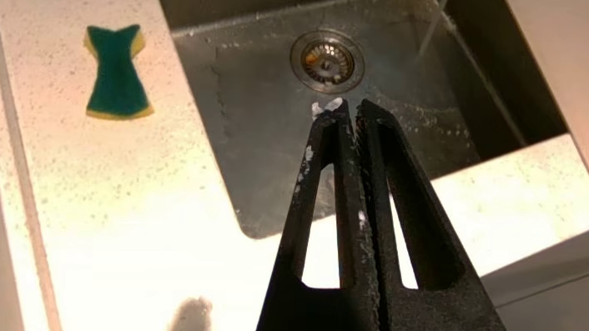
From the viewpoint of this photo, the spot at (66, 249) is 0.464 m away.
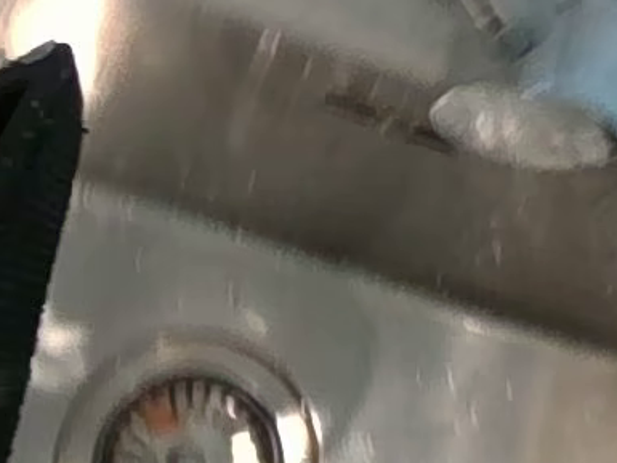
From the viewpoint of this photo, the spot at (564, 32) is 0.223 m away.
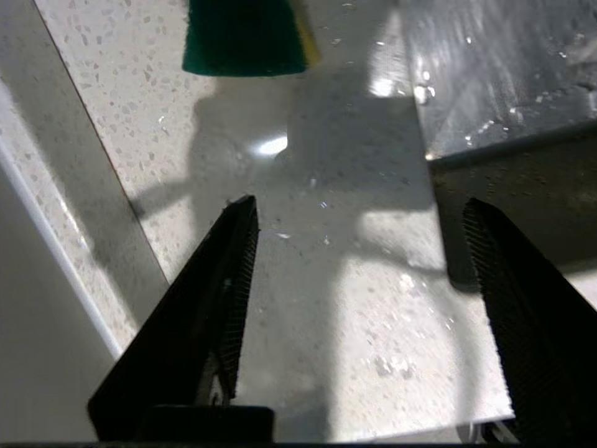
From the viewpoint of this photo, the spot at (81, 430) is 0.195 m away.
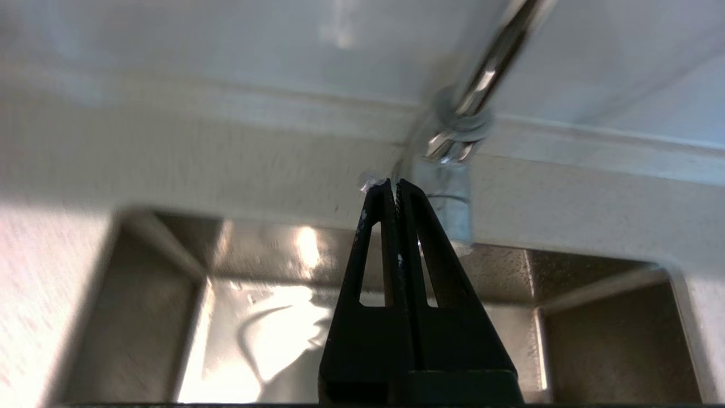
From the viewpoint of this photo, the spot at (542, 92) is 0.315 m away.
